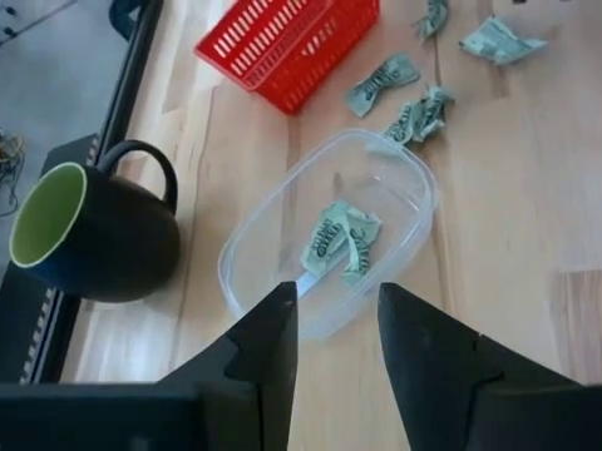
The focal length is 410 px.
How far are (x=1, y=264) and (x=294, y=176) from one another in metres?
2.40

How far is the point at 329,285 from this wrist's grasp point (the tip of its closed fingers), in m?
0.18

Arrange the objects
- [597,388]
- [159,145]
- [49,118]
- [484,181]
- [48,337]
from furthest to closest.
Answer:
1. [49,118]
2. [159,145]
3. [48,337]
4. [484,181]
5. [597,388]

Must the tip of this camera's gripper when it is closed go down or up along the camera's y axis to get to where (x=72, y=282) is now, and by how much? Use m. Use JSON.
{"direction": "down", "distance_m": 0.021}

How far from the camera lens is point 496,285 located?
0.24 metres

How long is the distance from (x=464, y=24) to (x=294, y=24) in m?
0.17

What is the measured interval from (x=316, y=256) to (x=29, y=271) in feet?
0.66

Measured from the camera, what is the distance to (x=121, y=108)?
48.8 cm

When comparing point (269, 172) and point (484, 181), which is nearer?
point (484, 181)

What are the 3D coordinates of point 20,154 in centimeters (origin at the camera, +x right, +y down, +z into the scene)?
(-172.4, -43.6, 248.0)

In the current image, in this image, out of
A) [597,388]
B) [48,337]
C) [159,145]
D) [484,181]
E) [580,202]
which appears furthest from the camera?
[159,145]

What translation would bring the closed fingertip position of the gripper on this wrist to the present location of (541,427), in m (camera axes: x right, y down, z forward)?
(0.016, 0.002, -0.065)

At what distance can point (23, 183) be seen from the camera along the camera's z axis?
7.679 ft

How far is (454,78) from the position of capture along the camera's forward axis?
0.30m

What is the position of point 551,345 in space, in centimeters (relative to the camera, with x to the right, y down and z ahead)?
(13.2, 6.3, 21.2)

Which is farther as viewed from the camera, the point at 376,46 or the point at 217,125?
the point at 217,125

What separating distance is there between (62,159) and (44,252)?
2230mm

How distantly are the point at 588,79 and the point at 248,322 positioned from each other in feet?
0.94

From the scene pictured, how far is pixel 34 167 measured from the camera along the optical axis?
2352mm

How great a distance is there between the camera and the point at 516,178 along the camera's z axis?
0.836 ft

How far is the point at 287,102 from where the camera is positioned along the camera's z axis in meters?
0.35

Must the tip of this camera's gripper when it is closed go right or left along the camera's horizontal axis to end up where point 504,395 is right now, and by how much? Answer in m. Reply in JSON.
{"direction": "right", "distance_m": 0.016}

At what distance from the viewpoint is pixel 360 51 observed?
360 mm

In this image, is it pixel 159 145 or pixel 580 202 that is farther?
pixel 159 145

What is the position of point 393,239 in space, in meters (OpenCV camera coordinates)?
(0.063, 0.010, 0.277)

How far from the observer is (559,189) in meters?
0.24

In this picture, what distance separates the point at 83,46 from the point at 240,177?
288.2 cm
